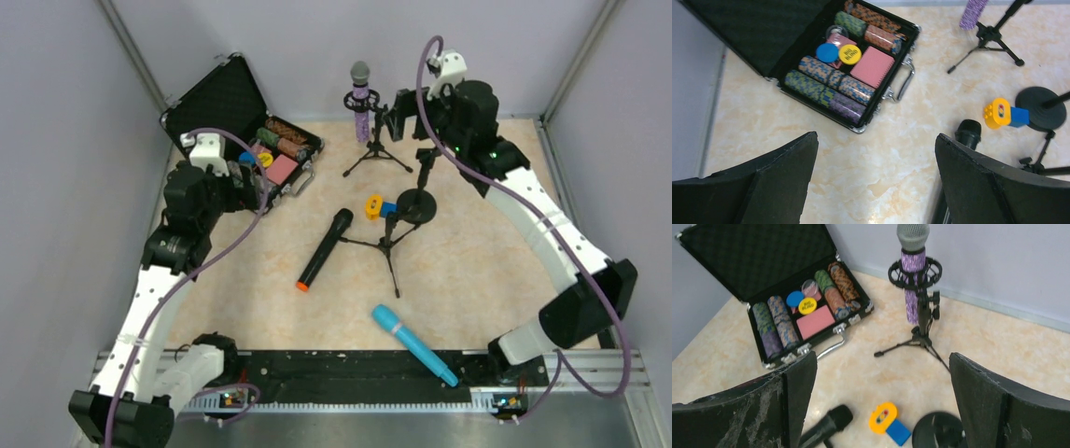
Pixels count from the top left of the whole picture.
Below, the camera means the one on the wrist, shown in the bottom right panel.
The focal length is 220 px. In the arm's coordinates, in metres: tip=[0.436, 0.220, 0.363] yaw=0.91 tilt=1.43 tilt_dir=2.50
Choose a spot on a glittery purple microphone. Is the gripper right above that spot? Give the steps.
Glittery purple microphone: pixel (912, 263)
Spot straight below the gripper: (909, 428)
Error right in the picture ≈ 0.029 m
Error up in the picture ≈ 0.224 m
Picture right, in the arm's axes = (cos(yaw), sin(yaw)) = (cos(0.91), sin(0.91)) = (0.614, 0.790)
Picture up, in the arm's axes = (-sin(yaw), cos(yaw)) = (-0.790, 0.614)
Move = error right × picture right + error up × picture up = 0.029 × (0.614, 0.790) + 0.224 × (-0.790, 0.614) = (-0.159, 0.160) m
Target = tip + move = (0.436, 0.220) + (-0.159, 0.160) = (0.277, 0.380) m
Length of the move = √((-0.159)² + 0.160²) = 0.226 m
Lined up (within 0.02 m)? 0.226 ≥ 0.02, so no
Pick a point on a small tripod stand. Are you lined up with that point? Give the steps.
Small tripod stand: pixel (922, 333)
Spot straight below the gripper: (909, 428)
Error right in the picture ≈ 0.039 m
Error up in the picture ≈ 0.161 m
Picture right, in the arm's axes = (cos(yaw), sin(yaw)) = (cos(0.91), sin(0.91)) = (0.614, 0.790)
Picture up, in the arm's axes = (-sin(yaw), cos(yaw)) = (-0.790, 0.614)
Move = error right × picture right + error up × picture up = 0.039 × (0.614, 0.790) + 0.161 × (-0.790, 0.614) = (-0.103, 0.130) m
Target = tip + move = (0.436, 0.220) + (-0.103, 0.130) = (0.333, 0.350) m
Length of the move = √((-0.103)² + 0.130²) = 0.166 m
Lined up (within 0.02 m)? 0.166 ≥ 0.02, so no
